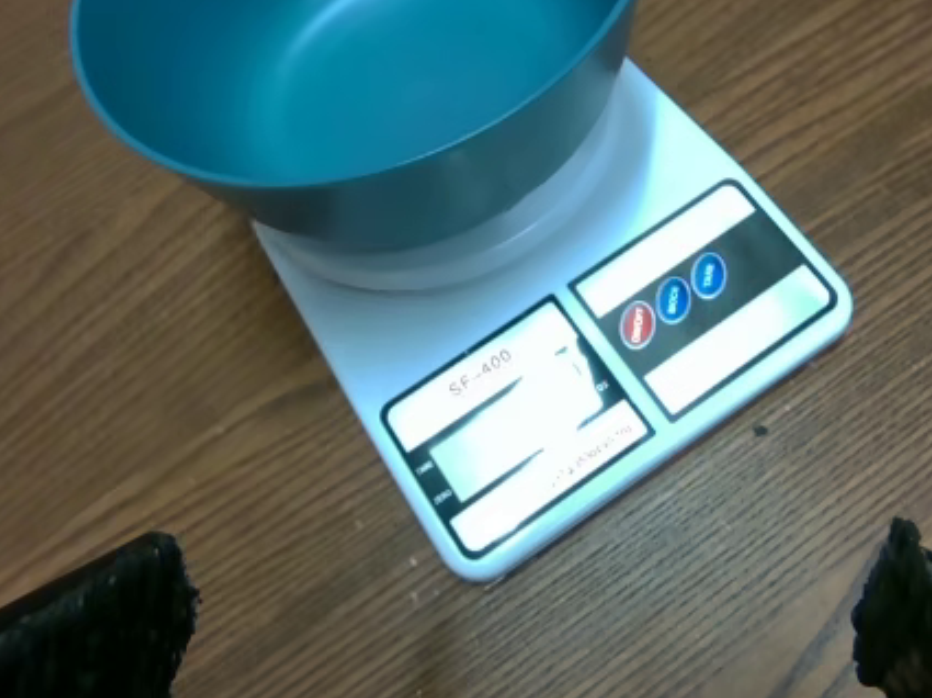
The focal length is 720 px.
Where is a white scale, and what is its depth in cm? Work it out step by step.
Position in the image: (544, 345)
Edge pixels: (357, 413), (748, 178)
Apparent span = √((748 - 357)² + (413 - 178)²) = 456 px
Physical span ≈ 15.1 cm
Distance from the camera = focal length · physical span / apparent span = 720 · 15.1 / 456 = 23.8 cm
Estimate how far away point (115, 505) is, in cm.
24.9
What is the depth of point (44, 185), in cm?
31.9
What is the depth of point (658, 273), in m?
0.23
